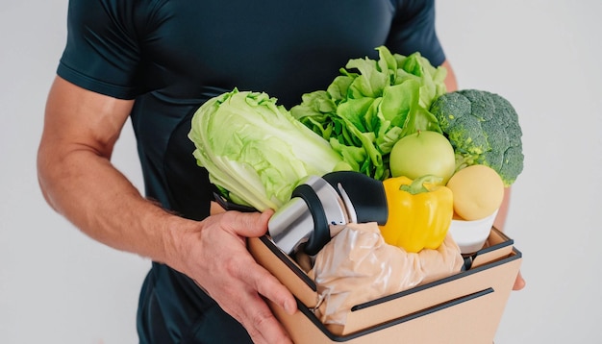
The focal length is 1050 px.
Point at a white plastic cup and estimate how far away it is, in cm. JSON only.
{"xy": [471, 233], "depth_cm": 124.1}
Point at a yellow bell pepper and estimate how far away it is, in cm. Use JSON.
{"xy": [416, 212], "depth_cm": 117.4}
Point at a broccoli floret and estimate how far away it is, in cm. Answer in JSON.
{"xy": [482, 131], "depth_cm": 128.7}
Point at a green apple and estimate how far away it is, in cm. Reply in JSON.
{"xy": [423, 157], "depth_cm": 122.7}
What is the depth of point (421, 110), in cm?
130.5
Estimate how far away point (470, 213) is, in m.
1.219
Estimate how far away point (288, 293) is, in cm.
116.8
